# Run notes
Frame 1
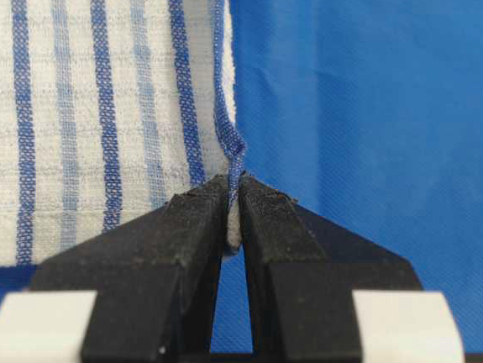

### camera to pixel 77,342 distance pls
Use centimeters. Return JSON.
{"value_cm": 6.9}

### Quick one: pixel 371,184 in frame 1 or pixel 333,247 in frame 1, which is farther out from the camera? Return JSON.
{"value": "pixel 371,184 in frame 1"}

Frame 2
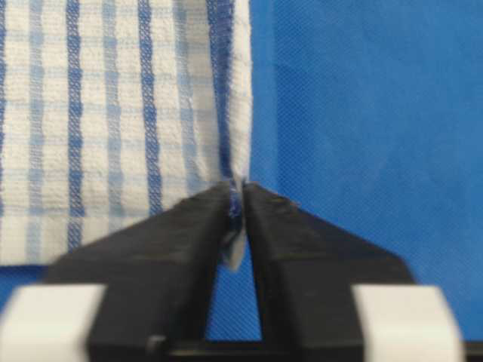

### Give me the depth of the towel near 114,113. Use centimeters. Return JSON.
{"value_cm": 17.4}

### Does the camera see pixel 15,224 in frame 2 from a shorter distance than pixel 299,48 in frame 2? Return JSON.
{"value": true}

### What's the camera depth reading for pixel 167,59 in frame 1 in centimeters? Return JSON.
{"value_cm": 18.4}

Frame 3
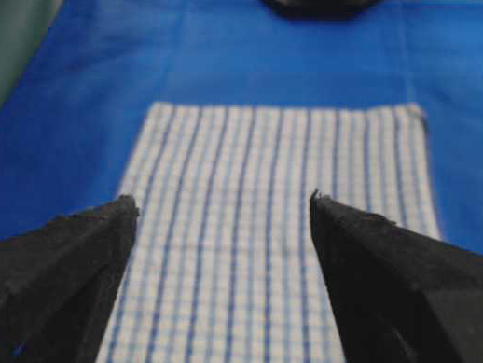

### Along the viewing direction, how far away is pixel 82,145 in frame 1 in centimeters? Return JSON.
{"value_cm": 17.5}

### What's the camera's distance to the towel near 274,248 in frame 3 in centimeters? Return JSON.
{"value_cm": 45.8}

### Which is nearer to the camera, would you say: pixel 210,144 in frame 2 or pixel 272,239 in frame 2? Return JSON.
{"value": "pixel 272,239 in frame 2"}

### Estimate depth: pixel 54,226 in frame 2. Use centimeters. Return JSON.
{"value_cm": 16.5}

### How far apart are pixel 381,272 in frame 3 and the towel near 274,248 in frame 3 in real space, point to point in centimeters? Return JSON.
{"value_cm": 35.3}

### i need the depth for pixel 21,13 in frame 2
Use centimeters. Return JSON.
{"value_cm": 17.9}

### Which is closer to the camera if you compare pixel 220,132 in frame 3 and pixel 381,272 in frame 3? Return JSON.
{"value": "pixel 381,272 in frame 3"}

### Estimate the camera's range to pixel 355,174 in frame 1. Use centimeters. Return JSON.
{"value_cm": 19.8}

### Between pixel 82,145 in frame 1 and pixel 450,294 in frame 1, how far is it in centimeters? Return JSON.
{"value_cm": 14.2}

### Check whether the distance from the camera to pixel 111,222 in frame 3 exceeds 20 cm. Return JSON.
{"value": false}

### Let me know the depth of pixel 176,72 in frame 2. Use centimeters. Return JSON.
{"value_cm": 18.0}

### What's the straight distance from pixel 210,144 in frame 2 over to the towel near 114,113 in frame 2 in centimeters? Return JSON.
{"value_cm": 3.7}

